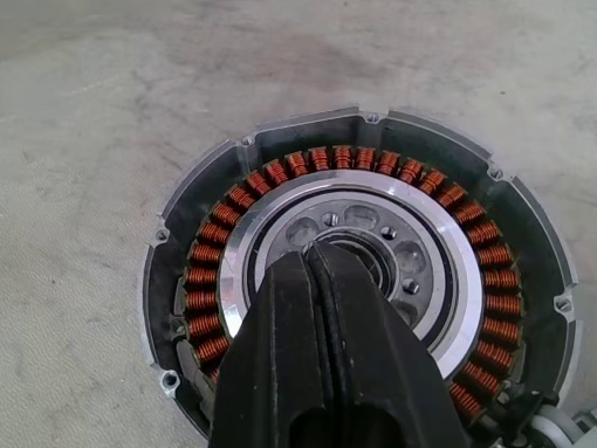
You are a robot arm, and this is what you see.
Of the two, the point at (160,373) and the motor housing @ (249,192), which one is farther back?
=> The motor housing @ (249,192)
Hey, which is nearer the camera, the point at (66,107) or the point at (77,328)?
=> The point at (77,328)
Compare the depth of the point at (420,227) and the point at (371,28); which is closer to the camera?
=> The point at (420,227)
Order the point at (541,339) and the point at (301,307) by distance to the camera: which is closest?
=> The point at (301,307)
distance from the motor housing @ (249,192) to the point at (420,227) (cm)? Roughly is fine. Spell it out.
=> Five centimetres
Now find how far the point at (371,28) is from the point at (77,328). Answer in cm. Roughly is fine. Spell it out.
=> Sixteen centimetres
Tell me how far it is between the point at (66,107) and the point at (541,339). Answer in cm. Roughly is fine. Spell it out.
=> Seventeen centimetres
